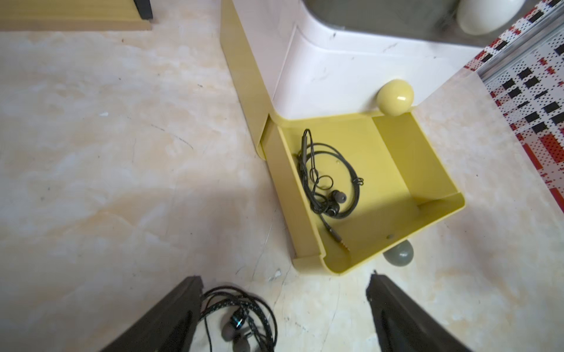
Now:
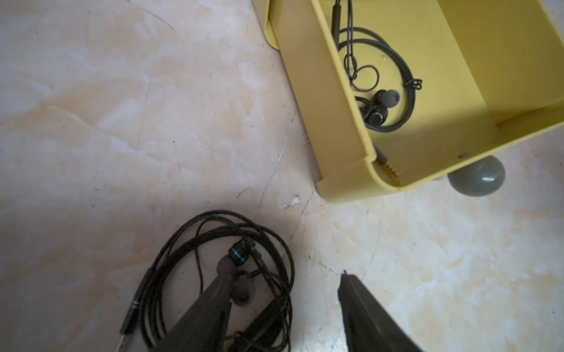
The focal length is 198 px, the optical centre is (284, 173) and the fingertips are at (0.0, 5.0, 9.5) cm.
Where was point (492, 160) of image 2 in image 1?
[406, 242]
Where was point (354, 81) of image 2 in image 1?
[317, 184]
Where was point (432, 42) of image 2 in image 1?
[370, 149]
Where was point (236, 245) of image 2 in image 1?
[235, 313]
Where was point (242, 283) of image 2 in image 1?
[240, 344]
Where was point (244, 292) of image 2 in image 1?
[242, 350]
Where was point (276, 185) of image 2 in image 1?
[264, 262]
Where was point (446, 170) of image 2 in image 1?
[376, 254]
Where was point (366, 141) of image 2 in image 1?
[320, 244]
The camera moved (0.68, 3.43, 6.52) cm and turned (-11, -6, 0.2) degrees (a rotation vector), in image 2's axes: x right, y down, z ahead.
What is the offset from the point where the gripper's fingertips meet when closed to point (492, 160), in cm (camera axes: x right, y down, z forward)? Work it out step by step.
Same point in image 1: (406, 242)
Lens distortion: small
With the camera's turn undone = (406, 242) rotated by (11, 6, -0.2) degrees = (430, 204)
Disparity in x = 430 - 492 = -62 px
Pixels from centre = 430 - 284 = 146 px
Depth = (focal length * move right - pixels from centre * move ahead) / disparity = (198 * 0.68 - 146 * 6.52) / (-62) = (134.64 - 951.92) / (-62) = -817.28 / (-62) = 13.2 cm
Right of the camera = (x - centre x) * depth / focal length = (492 - 284) * 13.2 / 198 = 13.9 cm
Down from the camera = (y - centre y) * depth / focal length = (160 - 173) * 13.2 / 198 = -0.9 cm
Offset = (right, down, depth) - fingertips = (13.9, -0.9, 13.2) - (0.0, 5.0, 9.5) = (13.9, -5.9, 3.7) cm
Would the fingertips close on that exact spot? no
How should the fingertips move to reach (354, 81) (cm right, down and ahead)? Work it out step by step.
Same point in image 1: (317, 184)
Lens distortion: small, but non-square pixels can throw off triangulation
Depth by eye: about 16.3 cm
Right of the camera: about 5.7 cm
Down from the camera: about -7.1 cm
Offset = (right, down, depth) - fingertips = (5.7, -7.1, 16.3) - (0.0, 5.0, 9.5) = (5.7, -12.1, 6.8) cm
Would the fingertips close on that exact spot? no
